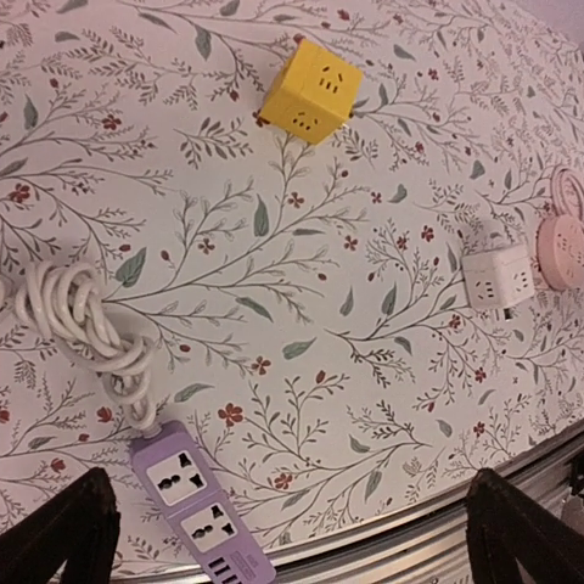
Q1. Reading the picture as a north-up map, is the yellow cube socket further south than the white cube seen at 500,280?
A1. No.

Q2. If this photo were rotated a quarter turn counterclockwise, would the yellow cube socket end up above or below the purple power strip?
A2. Above.

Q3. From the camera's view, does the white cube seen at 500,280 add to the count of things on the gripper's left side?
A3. No.

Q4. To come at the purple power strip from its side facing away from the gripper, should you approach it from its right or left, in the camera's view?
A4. Left.

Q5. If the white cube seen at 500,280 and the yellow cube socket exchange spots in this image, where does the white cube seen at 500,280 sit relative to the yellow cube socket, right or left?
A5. Left.

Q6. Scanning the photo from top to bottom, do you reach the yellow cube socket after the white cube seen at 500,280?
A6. No.

